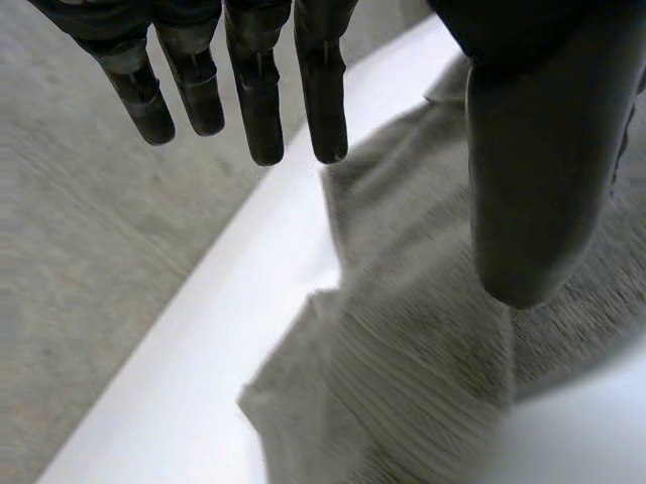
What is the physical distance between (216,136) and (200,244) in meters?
0.216

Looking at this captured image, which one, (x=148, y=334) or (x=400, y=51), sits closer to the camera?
(x=148, y=334)

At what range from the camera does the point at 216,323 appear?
0.492 meters

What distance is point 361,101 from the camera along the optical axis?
29.23 inches

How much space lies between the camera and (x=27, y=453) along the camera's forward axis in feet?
1.768

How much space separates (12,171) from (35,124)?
0.263 ft

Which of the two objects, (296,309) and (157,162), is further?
(157,162)

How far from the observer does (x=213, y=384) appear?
0.398m

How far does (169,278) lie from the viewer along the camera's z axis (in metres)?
0.685

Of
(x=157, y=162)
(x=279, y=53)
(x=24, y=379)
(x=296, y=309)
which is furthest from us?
(x=279, y=53)

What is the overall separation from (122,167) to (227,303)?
326 mm

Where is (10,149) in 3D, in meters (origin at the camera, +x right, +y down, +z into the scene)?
(-0.448, -0.137, 0.560)

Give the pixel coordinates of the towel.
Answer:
(404, 353)

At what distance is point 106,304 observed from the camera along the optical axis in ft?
2.032

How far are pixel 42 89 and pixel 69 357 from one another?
406 millimetres

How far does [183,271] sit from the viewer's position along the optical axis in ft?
2.302

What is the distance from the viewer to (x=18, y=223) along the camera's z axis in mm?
558

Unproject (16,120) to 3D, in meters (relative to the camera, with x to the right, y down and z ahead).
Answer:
(-0.445, -0.181, 0.568)
